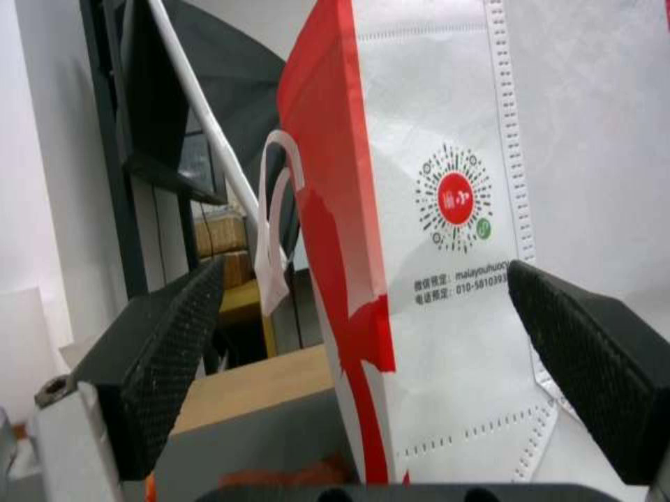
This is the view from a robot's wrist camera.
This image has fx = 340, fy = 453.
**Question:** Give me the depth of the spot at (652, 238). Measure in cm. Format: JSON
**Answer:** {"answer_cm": 22.1}

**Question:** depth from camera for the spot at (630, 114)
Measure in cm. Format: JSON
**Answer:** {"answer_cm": 21.0}

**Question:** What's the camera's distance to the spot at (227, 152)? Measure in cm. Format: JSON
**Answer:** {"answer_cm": 97.9}

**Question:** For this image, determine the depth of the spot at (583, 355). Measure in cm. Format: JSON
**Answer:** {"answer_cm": 8.9}

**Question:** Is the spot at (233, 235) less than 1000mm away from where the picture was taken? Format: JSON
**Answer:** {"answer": false}

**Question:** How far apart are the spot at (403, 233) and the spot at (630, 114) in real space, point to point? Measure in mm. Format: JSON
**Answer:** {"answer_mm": 156}

